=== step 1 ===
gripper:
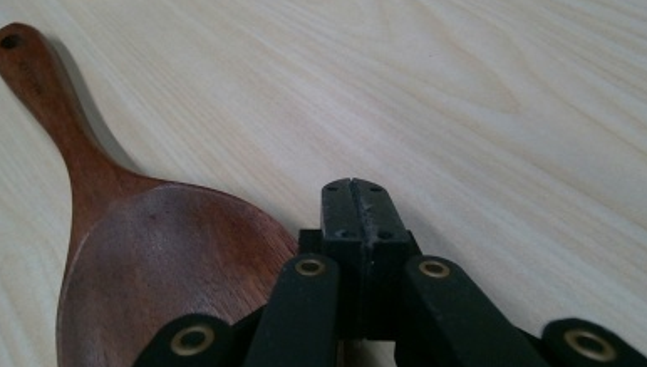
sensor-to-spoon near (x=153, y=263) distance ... 0.092 metres
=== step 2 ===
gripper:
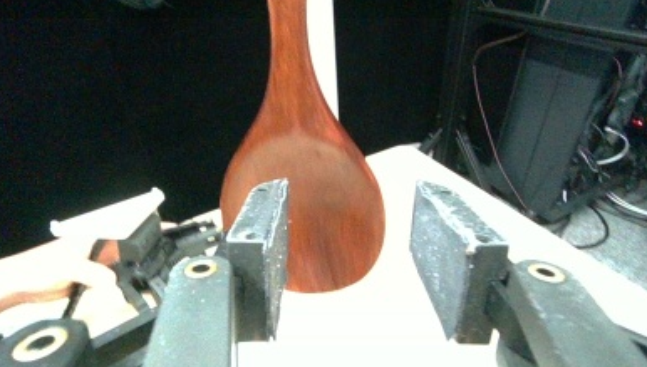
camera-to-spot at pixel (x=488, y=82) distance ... 1.401 metres
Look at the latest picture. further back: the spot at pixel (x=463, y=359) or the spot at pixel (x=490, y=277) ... The spot at pixel (x=463, y=359)
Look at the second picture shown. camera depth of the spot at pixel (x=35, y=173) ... 0.960 metres
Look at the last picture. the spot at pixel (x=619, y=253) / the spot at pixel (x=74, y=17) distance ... 1.890 metres
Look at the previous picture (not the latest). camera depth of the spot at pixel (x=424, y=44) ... 0.144 metres
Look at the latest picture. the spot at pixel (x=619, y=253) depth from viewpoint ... 1.375 metres
